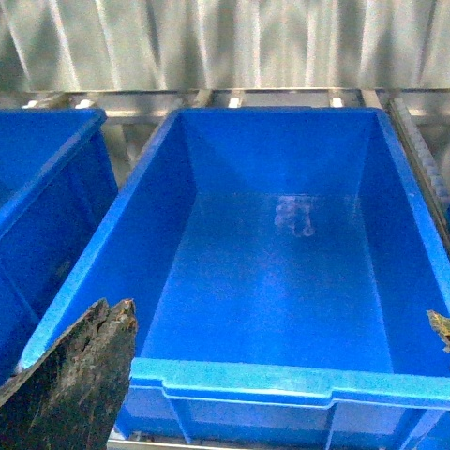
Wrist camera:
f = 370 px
1. Guess how far the box at (302, 382) is from the lens. Answer in centimetres.
25.7
2. What is the two-direction offset between the gripper axis and the box at (302, 382), in centimetres?
1.8 right, 15.1 down
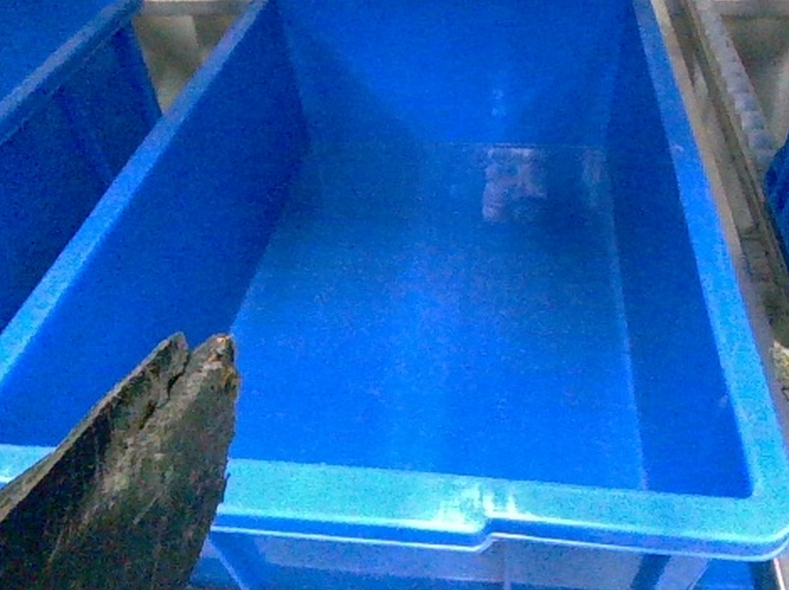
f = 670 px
3. Guess how far the box at (483, 503) is from the lens. Answer in centimetres.
24.0
4. What is the two-direction offset between the gripper axis and the box at (483, 503), in centimetres?
0.2 left, 14.2 down
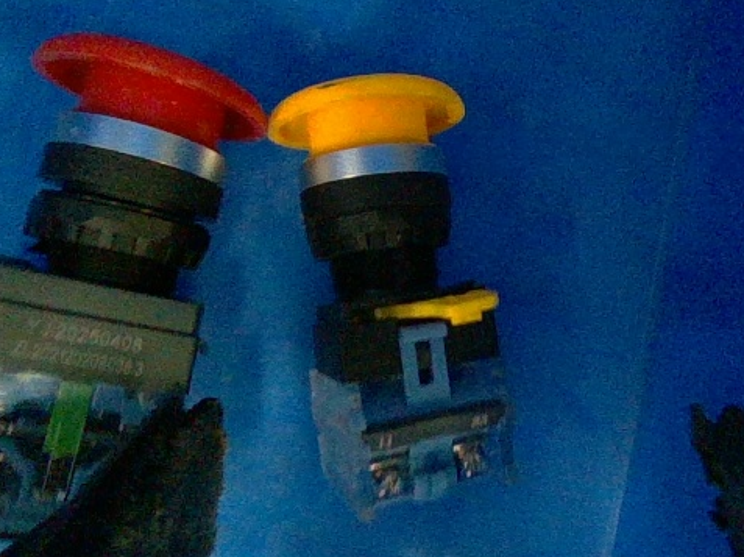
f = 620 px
5. Guess how far the red button at (145, 88) is from the lens. Answer in centimetres.
11.2
6. What is the two-direction offset between the gripper axis and the red button at (145, 88), in centimetres?
5.7 left, 4.4 up
